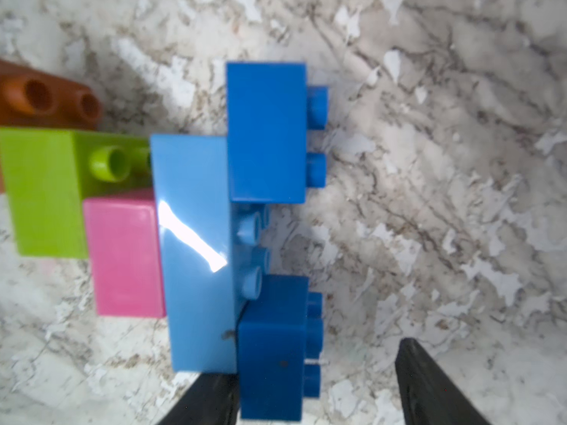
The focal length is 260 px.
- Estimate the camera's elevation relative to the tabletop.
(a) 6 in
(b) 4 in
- b
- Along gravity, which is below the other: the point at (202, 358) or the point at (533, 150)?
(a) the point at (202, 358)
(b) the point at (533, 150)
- b
